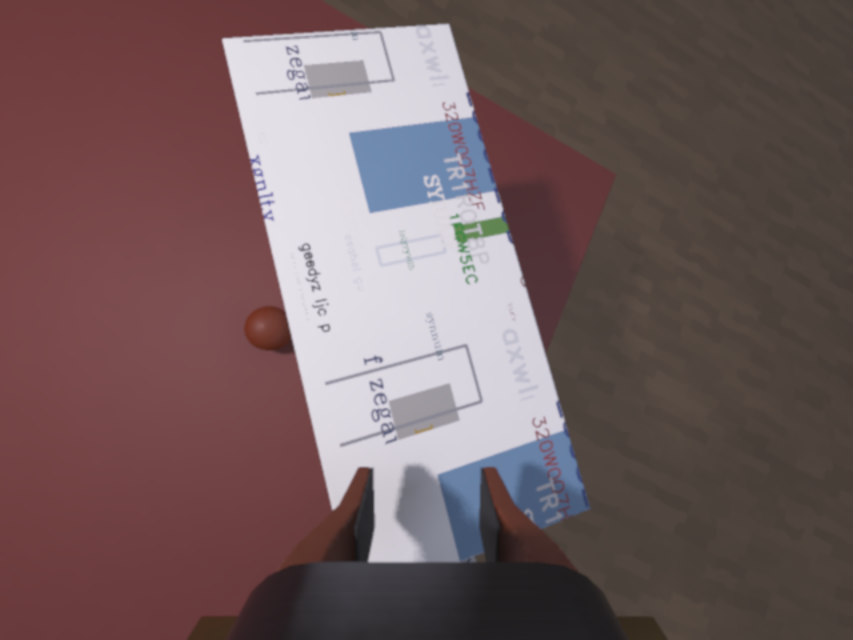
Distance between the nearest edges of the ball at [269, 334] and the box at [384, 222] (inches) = 1.1
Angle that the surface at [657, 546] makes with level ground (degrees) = 0
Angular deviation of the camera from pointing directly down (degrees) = 12
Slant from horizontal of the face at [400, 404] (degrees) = 0
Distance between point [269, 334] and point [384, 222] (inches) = 7.0
